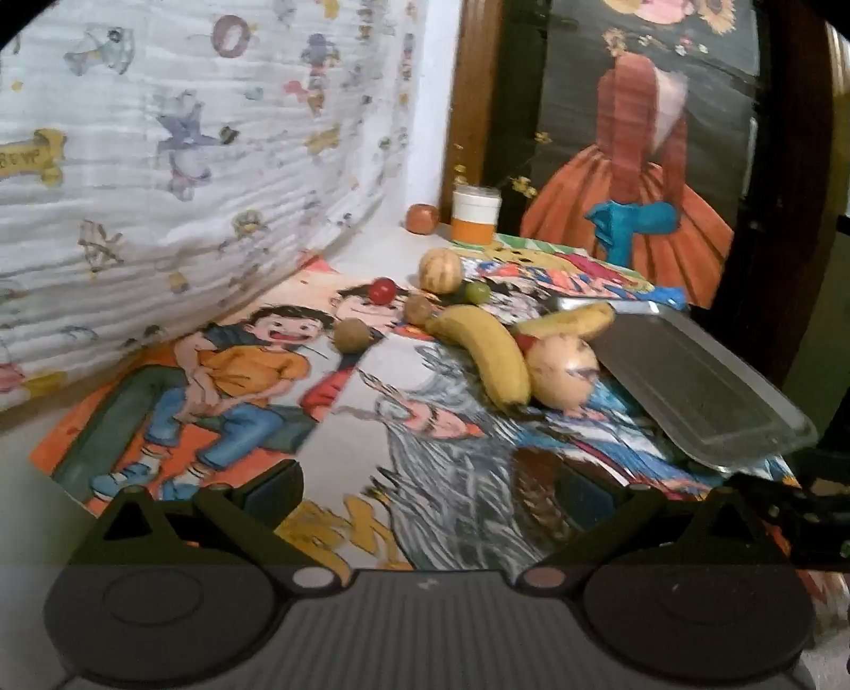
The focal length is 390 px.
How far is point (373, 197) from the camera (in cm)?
51.7
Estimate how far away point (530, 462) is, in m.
0.204
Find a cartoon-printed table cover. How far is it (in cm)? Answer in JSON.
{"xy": [414, 477], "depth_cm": 18.5}
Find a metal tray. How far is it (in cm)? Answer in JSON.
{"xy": [727, 417], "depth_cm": 27.0}
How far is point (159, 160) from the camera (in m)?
0.170
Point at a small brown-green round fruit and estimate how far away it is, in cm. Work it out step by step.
Location: (352, 336)
Edges: (333, 335), (372, 335)
Size in the image = 372 - 333 = 39 px
Physical size ~ 3.0 cm
Distance = focal length * physical size / size in the image = 390 * 3.0 / 39 = 30.0 cm
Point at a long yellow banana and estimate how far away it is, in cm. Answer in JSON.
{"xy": [465, 324], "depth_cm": 29.5}
